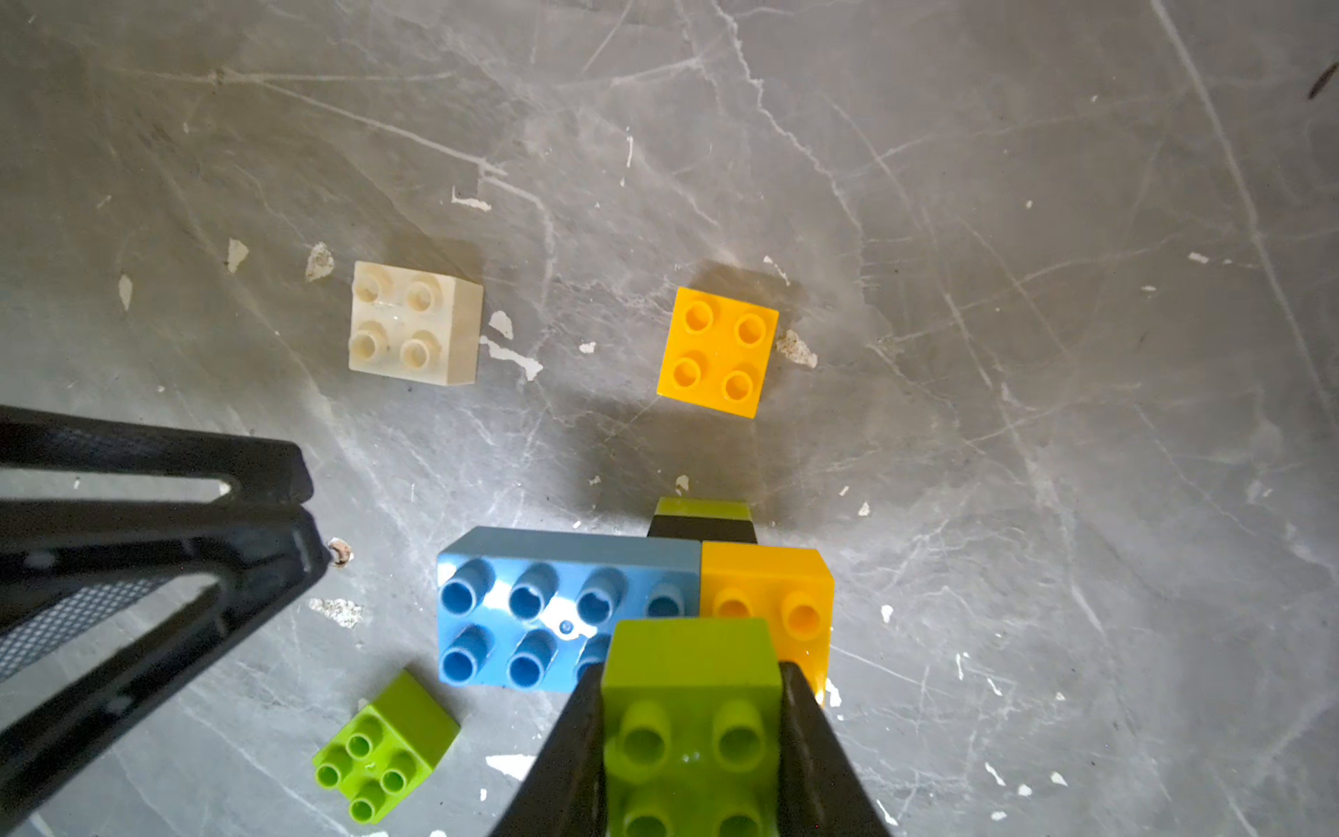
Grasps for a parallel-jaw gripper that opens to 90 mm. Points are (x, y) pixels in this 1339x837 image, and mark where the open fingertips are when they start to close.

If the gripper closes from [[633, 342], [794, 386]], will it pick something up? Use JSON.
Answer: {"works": true}

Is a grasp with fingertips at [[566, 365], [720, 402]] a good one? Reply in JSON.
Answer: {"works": false, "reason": "finger_hits_object"}

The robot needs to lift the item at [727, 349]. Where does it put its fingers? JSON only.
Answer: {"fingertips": [[637, 333], [793, 374]]}

